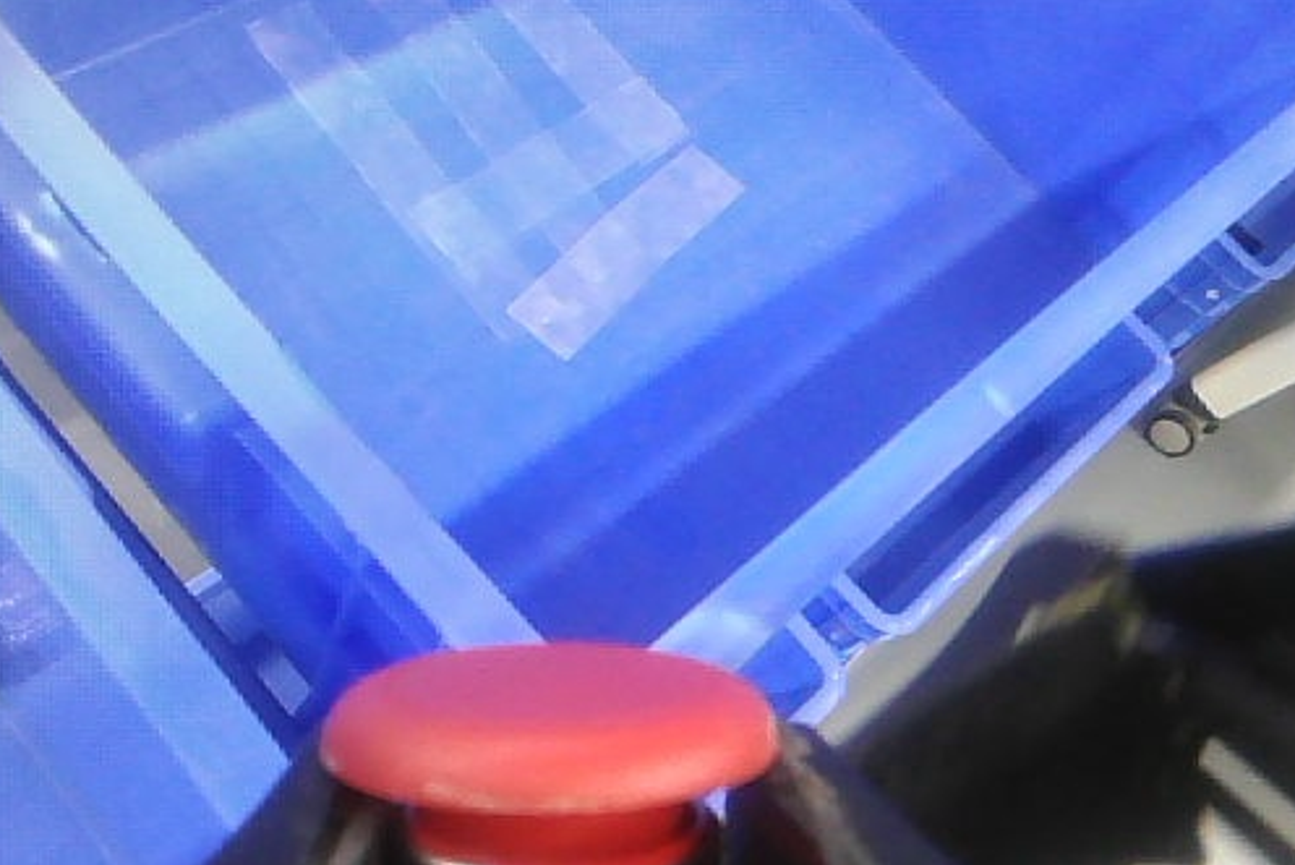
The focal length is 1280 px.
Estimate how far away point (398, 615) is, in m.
0.27
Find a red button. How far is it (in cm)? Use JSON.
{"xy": [560, 759], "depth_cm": 8.3}
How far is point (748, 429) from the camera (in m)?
0.50
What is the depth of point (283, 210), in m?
0.47
